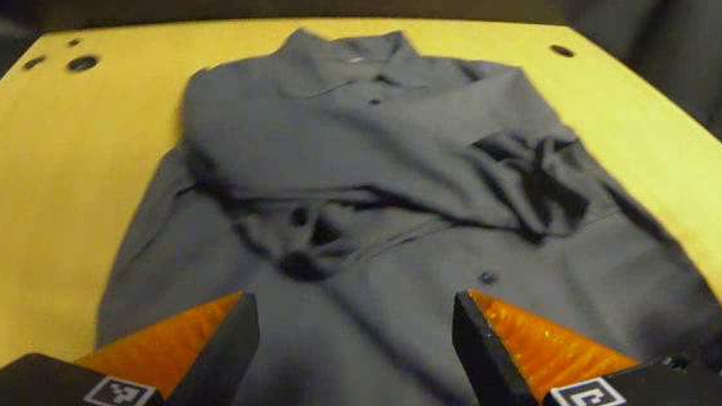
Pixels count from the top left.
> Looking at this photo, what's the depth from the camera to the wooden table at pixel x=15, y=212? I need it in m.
about 0.286 m
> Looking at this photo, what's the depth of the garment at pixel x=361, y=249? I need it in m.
about 0.290 m
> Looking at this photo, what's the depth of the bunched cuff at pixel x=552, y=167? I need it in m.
about 0.296 m
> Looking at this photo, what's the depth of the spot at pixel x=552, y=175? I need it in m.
about 0.291 m
